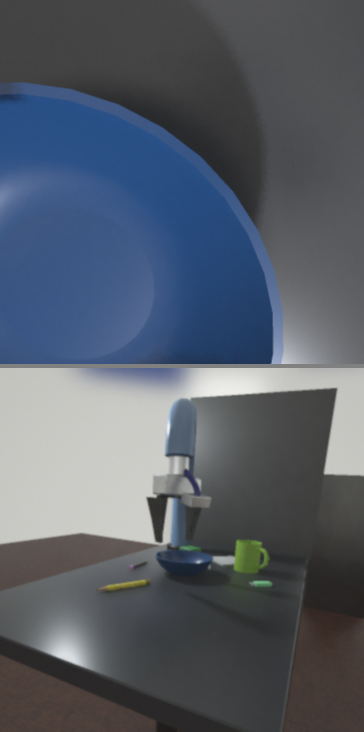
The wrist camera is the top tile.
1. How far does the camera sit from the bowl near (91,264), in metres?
That's 0.185 m.
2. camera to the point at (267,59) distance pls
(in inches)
6.7 in, roughly.
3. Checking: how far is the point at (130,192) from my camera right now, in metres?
Around 0.175 m.
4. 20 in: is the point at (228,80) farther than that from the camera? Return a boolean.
false
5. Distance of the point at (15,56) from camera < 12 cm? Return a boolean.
false
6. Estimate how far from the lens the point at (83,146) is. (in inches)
That's 6.4 in.
